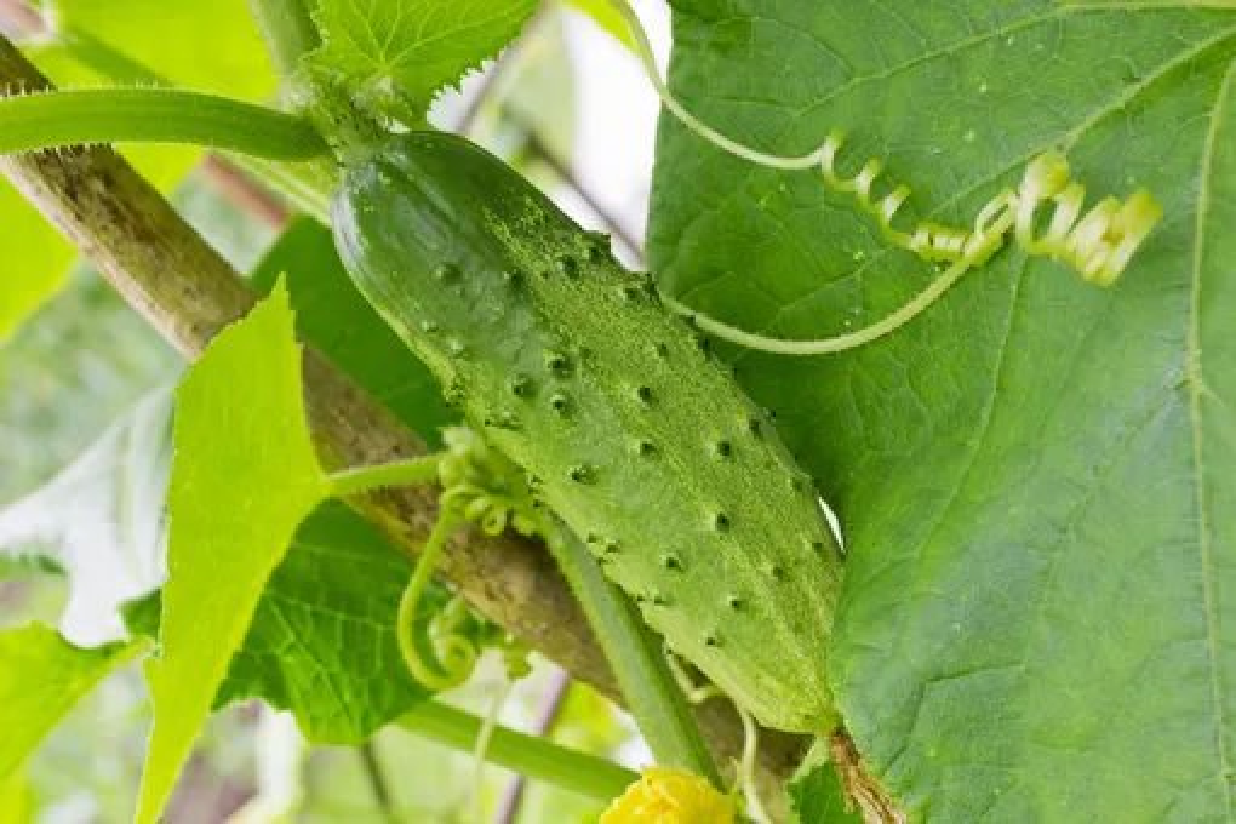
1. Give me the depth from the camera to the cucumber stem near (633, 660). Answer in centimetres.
33.5 cm
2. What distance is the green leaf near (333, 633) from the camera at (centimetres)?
39.3 cm
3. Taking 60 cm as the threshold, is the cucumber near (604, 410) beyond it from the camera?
nope
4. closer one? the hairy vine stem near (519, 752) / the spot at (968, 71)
the spot at (968, 71)
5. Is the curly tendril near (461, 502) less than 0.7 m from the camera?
yep
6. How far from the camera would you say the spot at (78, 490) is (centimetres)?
41.8 cm
